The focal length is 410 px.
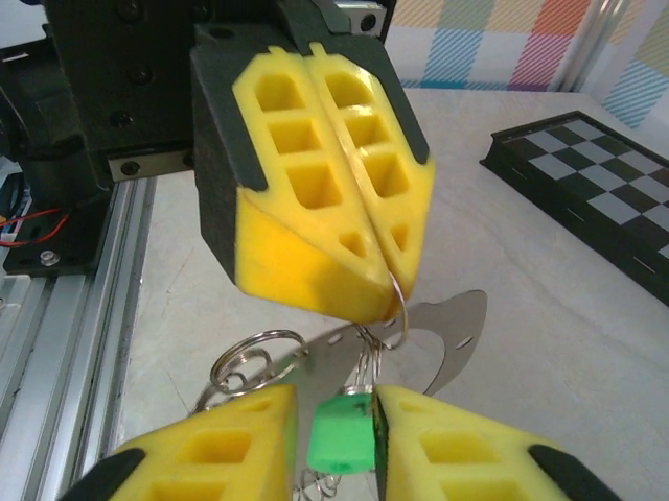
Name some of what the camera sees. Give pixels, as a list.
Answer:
- green key [341,434]
- keyring [402,305]

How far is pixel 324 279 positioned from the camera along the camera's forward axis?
88 mm

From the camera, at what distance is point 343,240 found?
87mm

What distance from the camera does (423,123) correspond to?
0.589 meters

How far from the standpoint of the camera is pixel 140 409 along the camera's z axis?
0.904 ft

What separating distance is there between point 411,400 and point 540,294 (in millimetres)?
355

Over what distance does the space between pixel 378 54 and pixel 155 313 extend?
286mm

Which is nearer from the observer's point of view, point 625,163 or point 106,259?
point 106,259

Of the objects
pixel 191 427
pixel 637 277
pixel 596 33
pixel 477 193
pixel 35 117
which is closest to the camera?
pixel 191 427

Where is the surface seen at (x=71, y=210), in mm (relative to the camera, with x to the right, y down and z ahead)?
(-239, -39, 378)

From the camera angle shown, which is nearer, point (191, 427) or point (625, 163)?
point (191, 427)

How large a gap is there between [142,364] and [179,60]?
0.827 feet

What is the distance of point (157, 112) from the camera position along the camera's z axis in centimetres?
11.5

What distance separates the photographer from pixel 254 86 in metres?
0.090

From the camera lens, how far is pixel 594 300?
15.27 inches

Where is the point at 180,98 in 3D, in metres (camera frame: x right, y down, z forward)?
(-0.042, -0.043, 0.115)

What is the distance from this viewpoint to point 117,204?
403 mm

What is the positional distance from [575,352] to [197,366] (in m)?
0.309
